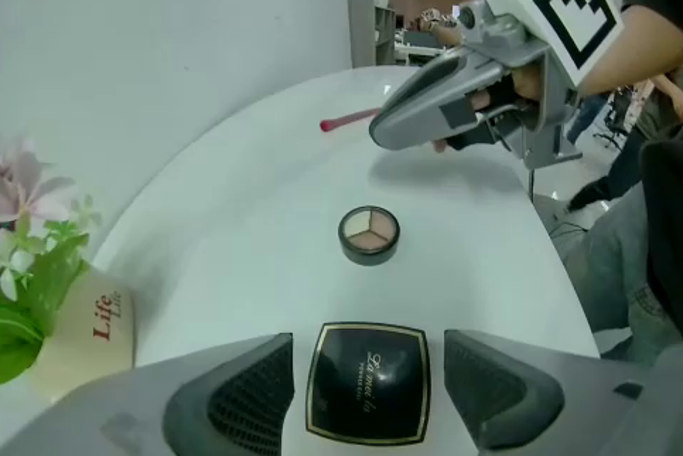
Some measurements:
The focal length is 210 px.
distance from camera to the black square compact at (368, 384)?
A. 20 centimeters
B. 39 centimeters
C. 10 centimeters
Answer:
C. 10 centimeters
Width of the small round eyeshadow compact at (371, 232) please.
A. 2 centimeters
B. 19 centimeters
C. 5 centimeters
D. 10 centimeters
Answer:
C. 5 centimeters
